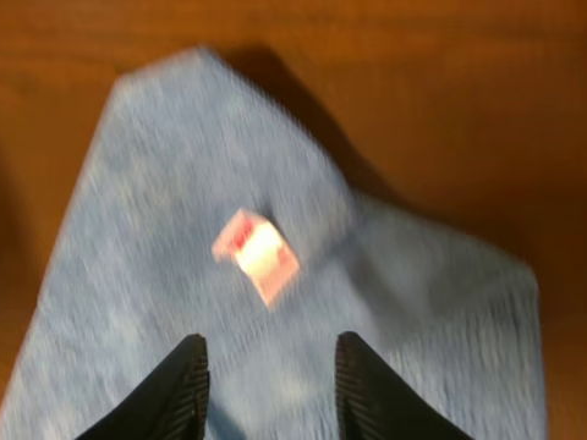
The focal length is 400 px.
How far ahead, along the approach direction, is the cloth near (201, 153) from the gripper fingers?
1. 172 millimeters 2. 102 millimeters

2. 102 millimeters

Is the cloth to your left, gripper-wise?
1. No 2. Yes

2. Yes

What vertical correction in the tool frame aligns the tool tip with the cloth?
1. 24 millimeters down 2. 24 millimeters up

2. 24 millimeters up

